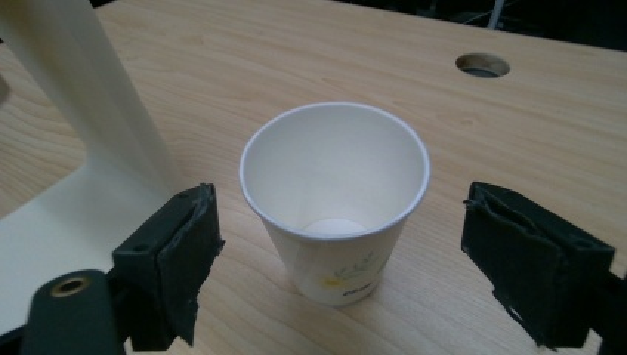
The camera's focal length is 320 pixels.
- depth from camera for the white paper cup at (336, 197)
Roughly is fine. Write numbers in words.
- Seven inches.
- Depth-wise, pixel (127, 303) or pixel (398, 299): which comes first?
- Pixel (127, 303).
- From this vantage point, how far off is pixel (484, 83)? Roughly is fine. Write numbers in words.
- Eleven inches.
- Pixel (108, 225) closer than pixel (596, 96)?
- Yes.
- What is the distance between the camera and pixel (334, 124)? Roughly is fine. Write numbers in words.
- Six inches.
